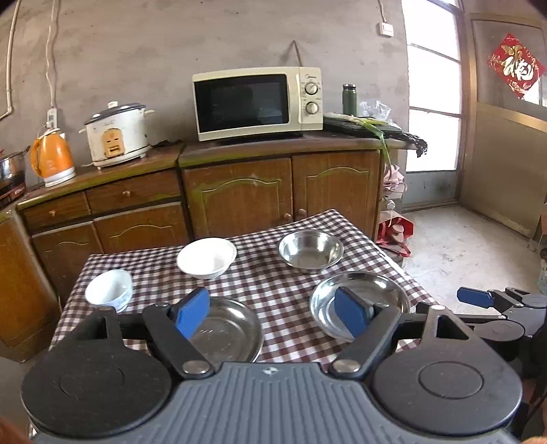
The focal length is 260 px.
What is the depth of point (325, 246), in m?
0.681
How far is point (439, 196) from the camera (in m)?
1.950
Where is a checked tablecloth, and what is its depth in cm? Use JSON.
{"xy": [274, 280], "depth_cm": 61.7}
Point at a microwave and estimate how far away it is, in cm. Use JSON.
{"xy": [256, 102], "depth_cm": 81.8}
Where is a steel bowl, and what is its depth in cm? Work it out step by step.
Location: (310, 251)
Endpoints: (279, 255), (343, 246)
Size in pixels = √((343 - 279)² + (255 - 246)²) = 65 px
True size ≈ 16.8 cm
Distance = focal length · true size / size in pixels = 260 · 16.8 / 65 = 67.2 cm
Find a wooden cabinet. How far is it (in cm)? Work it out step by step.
Location: (239, 195)
Endpoints: (188, 205), (291, 191)
Size in pixels = √((291 - 188)² + (205 - 191)²) = 104 px
True size ≈ 37.3 cm
Distance = focal length · true size / size in pixels = 260 · 37.3 / 104 = 93.2 cm
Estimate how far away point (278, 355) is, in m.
0.424
